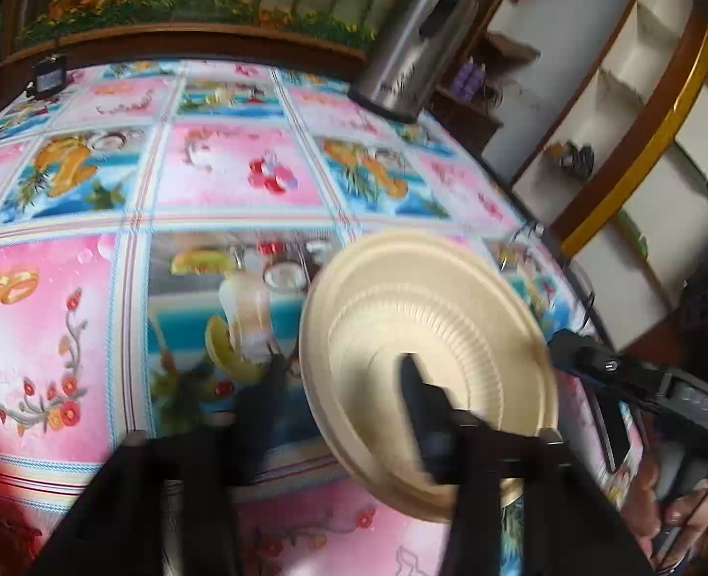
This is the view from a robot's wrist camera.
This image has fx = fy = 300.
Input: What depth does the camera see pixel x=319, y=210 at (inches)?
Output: Approximately 8.5in.
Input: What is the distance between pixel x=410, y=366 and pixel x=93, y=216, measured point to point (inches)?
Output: Approximately 7.9in.
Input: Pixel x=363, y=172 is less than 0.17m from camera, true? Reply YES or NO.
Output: NO.
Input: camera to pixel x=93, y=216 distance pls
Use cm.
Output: Approximately 13.3cm.
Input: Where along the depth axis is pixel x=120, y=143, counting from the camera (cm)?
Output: Approximately 17.6cm.
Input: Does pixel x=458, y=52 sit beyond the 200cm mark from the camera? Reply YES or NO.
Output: NO.
